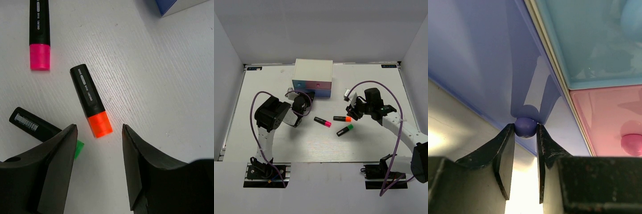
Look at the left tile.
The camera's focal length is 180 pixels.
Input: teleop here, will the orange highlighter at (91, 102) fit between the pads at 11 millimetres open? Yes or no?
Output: No
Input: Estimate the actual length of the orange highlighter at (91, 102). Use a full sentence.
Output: The longest side of the orange highlighter at (91, 102) is approximately 104 millimetres.
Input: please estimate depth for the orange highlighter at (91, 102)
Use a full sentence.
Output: The camera's distance to the orange highlighter at (91, 102) comes out to 242 millimetres.
